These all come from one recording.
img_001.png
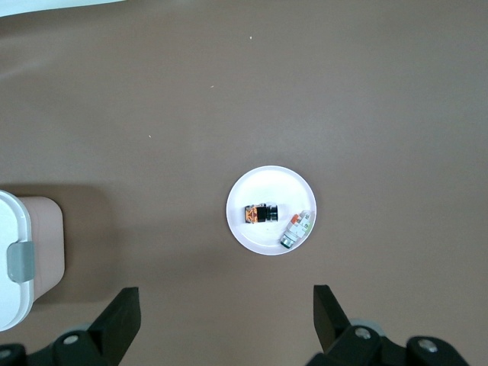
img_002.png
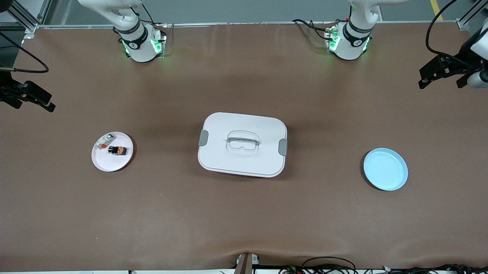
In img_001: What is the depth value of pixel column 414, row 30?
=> 60.4 cm
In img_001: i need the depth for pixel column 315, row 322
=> 14.3 cm
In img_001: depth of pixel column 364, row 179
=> 61.7 cm
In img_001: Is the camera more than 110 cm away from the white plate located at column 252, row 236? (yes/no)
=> no
